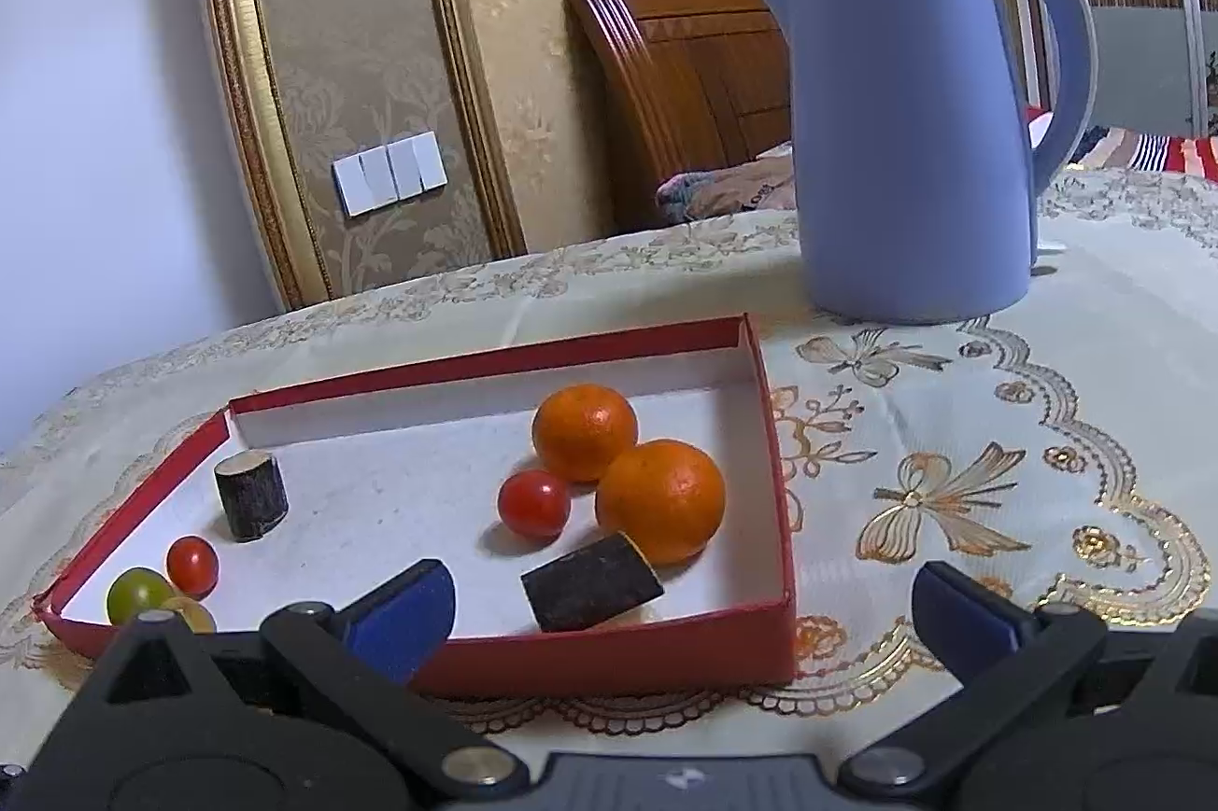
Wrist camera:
Would the red cherry tomato at (533, 502) make it through a 0.01 m-wide passage?
A) Yes
B) No
B
Can you tell me which is farther away, the green tomato at (139, 590) or the lilac jug at (923, 177)?
A) the green tomato
B) the lilac jug
B
